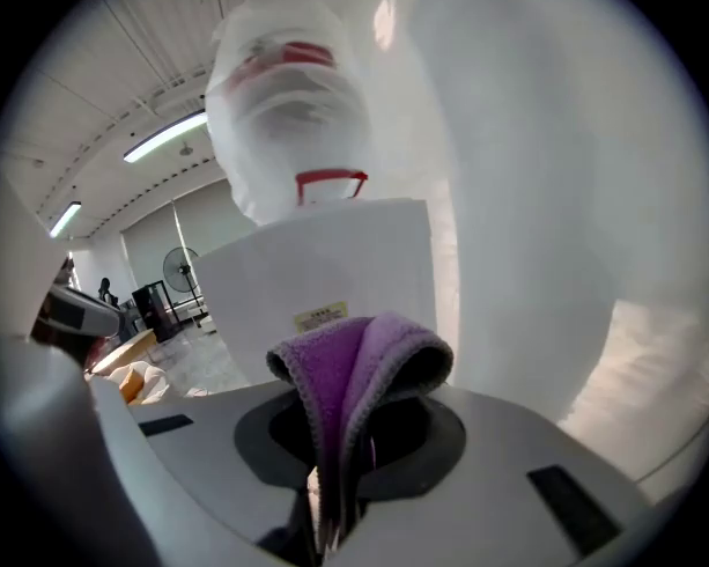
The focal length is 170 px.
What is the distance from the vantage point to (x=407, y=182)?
0.557 meters

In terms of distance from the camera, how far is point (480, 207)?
13.55 inches

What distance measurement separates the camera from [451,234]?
461mm

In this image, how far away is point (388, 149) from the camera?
582 mm

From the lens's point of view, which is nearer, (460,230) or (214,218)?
(460,230)

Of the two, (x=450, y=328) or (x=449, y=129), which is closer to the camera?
(x=449, y=129)

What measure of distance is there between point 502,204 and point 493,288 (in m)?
0.209

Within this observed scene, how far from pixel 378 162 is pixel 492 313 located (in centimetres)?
72.6

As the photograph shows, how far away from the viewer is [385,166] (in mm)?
637

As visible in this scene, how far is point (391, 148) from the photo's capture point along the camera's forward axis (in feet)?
1.839

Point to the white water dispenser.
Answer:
(335, 267)

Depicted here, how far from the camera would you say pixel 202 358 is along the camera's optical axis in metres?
1.521

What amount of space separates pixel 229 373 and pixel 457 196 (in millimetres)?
1905

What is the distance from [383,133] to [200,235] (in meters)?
3.898

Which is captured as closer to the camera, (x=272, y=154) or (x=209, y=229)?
(x=272, y=154)

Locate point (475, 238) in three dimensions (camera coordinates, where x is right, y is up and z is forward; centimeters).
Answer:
(31.4, 11.5, 38.9)

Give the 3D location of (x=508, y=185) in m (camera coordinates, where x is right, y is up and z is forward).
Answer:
(0.317, 0.202, 0.260)

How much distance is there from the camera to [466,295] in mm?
470
